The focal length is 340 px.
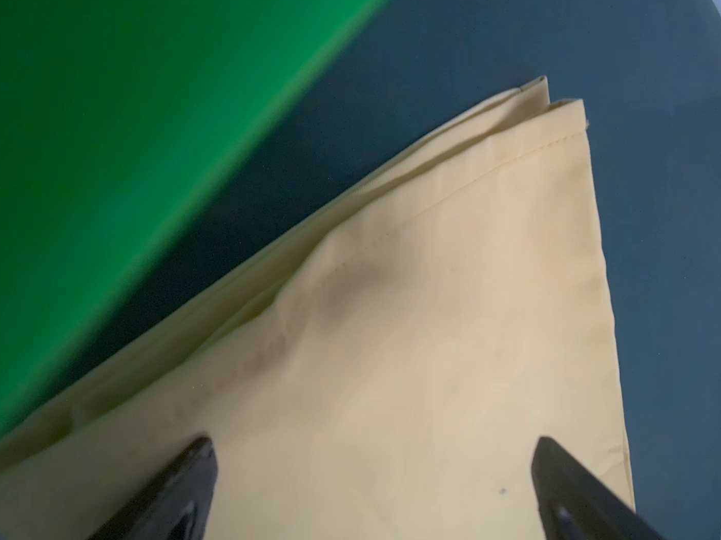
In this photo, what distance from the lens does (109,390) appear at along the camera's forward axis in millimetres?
91

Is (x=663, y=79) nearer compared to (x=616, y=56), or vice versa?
(x=616, y=56)

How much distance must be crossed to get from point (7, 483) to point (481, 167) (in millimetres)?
176

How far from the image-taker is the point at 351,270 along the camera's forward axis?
0.417ft

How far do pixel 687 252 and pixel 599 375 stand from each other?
180 millimetres

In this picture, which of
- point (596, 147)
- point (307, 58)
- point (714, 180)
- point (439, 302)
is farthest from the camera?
point (714, 180)

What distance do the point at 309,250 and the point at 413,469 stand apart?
9.5 centimetres

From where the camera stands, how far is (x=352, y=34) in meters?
0.122

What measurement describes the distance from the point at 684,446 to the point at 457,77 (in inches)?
15.82

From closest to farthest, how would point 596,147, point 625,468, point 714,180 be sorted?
point 596,147 → point 625,468 → point 714,180

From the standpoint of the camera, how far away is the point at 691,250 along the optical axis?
302 millimetres

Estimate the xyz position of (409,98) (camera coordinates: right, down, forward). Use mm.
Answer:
(20, -63, 135)

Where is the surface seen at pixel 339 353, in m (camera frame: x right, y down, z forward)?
(-0.007, 0.028, 0.125)

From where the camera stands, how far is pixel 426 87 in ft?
0.452

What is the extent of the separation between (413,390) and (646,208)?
237 millimetres

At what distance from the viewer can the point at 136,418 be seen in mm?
93

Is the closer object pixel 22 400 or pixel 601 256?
pixel 22 400

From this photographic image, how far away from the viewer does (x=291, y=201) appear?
11.5 centimetres

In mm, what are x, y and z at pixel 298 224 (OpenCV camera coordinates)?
(-21, -14, 116)

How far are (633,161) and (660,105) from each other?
62 millimetres

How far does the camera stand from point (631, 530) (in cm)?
6.3

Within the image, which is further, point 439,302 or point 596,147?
point 596,147

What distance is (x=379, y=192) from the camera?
130 mm
